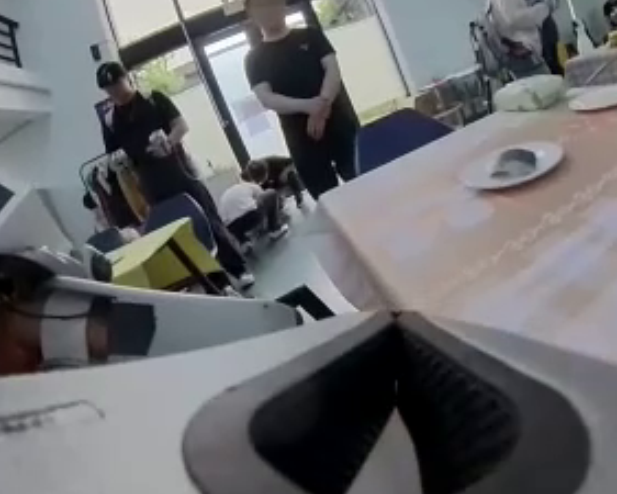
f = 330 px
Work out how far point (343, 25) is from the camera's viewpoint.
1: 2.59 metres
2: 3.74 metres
2: 3.74 metres

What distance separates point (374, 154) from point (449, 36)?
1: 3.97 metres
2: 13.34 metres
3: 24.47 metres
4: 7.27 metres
1: 3.97 metres

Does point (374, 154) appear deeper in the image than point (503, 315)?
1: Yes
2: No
1: Yes

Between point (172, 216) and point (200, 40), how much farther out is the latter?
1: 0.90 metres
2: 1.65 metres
2: 1.65 metres

